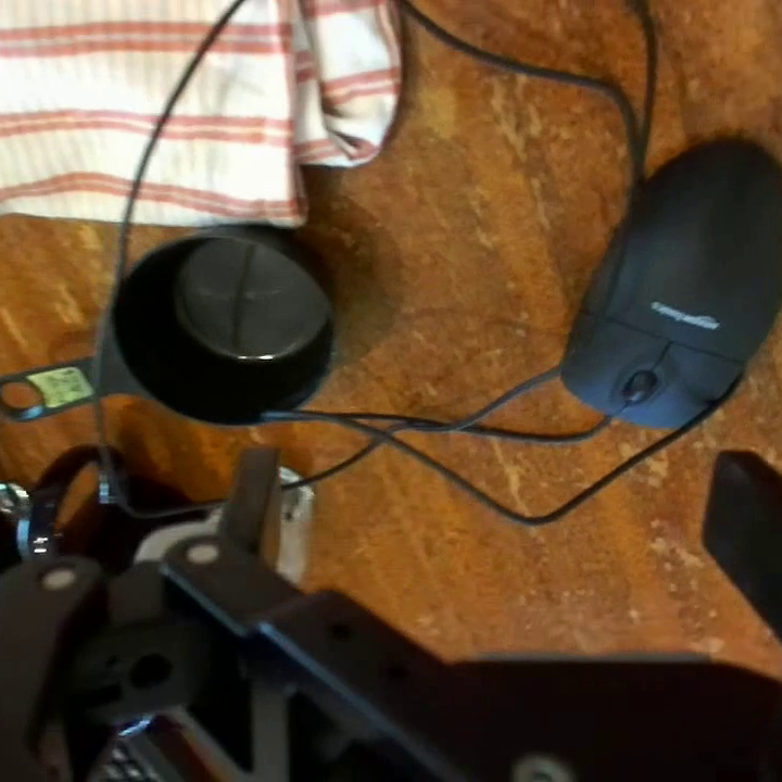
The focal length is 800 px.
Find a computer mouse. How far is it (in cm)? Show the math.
Pixel: (688, 286)
Edge pixels: (626, 419), (758, 145)
Size in the image = sqrt((758 - 626)**2 + (419 - 145)**2) = 304 px
Real size ~ 10.2 cm
Depth = focal length * real size / size in the image = 800 * 10.2 / 304 = 26.8 cm
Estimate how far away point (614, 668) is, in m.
0.10
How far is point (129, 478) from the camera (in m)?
0.40
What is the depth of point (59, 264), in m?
0.35
